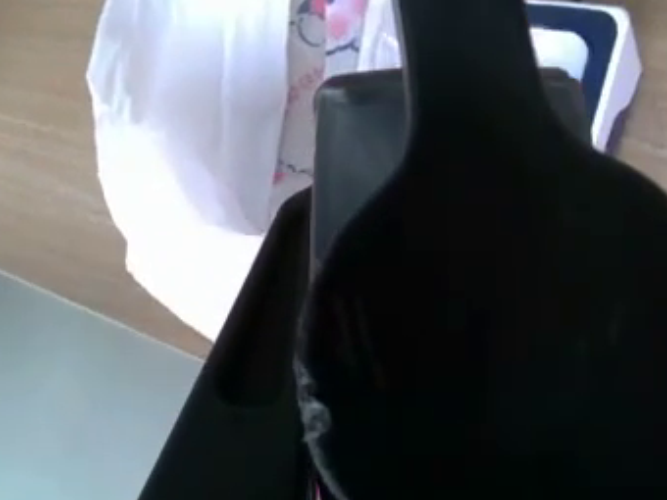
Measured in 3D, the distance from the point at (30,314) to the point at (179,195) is 128.9 cm.
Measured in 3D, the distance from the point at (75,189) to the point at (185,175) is 15.5 cm.
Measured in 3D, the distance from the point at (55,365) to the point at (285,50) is 122.4 cm.
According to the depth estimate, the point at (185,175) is 42.0 cm from the camera.
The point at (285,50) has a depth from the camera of 44.6 cm.
